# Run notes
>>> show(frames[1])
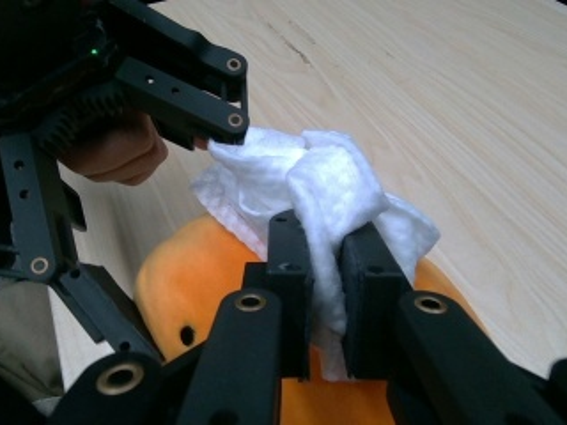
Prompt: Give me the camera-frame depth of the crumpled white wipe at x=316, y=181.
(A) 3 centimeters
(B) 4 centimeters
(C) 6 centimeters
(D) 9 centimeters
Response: (D)

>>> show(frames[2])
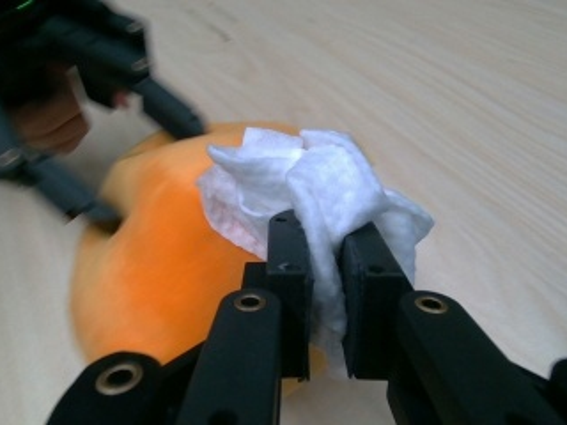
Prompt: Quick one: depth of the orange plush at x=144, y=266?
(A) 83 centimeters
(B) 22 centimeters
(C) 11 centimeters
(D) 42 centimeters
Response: (C)

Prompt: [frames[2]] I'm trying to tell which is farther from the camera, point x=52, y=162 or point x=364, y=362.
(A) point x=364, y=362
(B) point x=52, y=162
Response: (B)

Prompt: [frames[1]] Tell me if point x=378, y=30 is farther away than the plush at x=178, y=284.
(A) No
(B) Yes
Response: (B)

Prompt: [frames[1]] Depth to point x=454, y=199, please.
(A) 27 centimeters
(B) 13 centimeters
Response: (A)

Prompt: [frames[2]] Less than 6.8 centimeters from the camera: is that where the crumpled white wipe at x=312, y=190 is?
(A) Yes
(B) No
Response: (B)

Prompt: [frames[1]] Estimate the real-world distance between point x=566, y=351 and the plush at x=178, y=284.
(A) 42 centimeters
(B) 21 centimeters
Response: (B)

